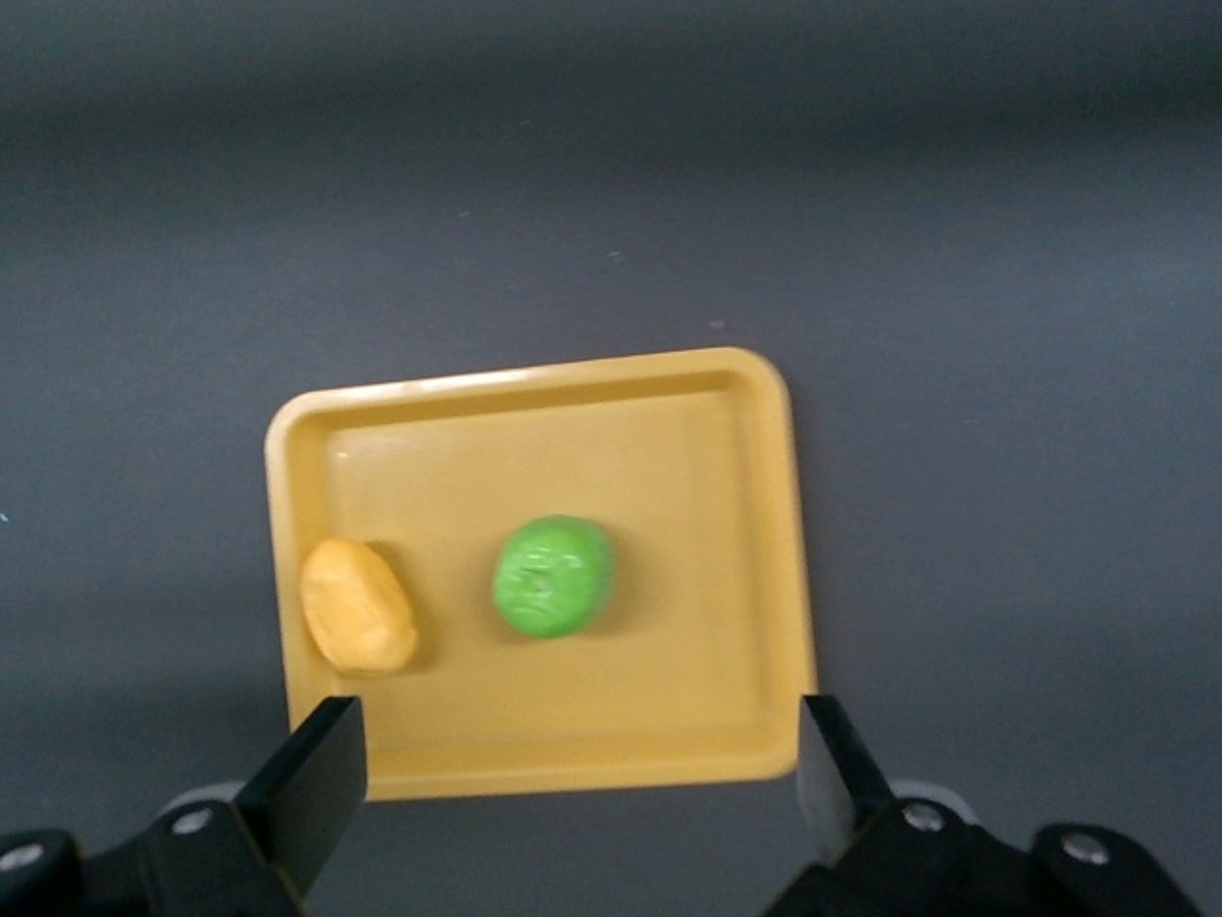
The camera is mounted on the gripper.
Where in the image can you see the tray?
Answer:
(753, 574)
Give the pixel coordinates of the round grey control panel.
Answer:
There isn't a round grey control panel in this view.
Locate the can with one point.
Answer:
No can in view, so I can't say.
